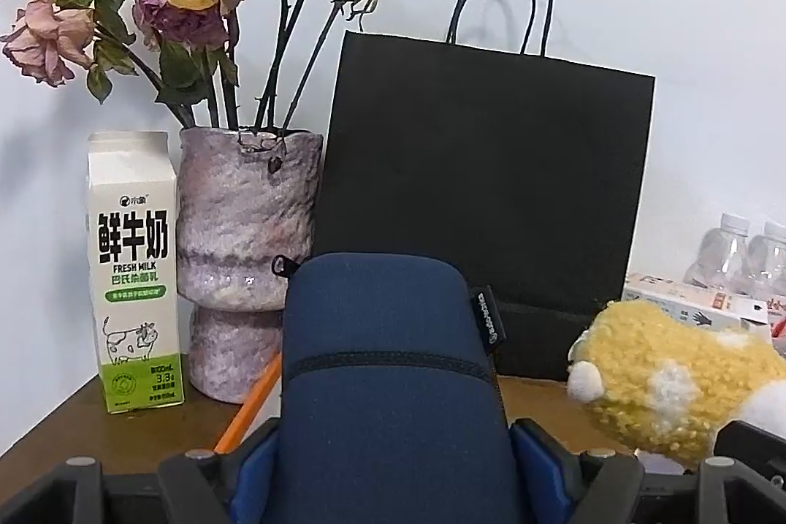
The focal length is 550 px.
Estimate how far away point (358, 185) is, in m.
0.419
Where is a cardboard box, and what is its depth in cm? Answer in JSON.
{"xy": [695, 305], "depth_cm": 41.2}
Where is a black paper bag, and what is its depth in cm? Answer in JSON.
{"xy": [504, 167], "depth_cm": 40.6}
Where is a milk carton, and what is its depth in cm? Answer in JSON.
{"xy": [131, 170], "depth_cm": 38.3}
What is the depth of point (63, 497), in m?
0.080
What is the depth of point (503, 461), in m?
0.128
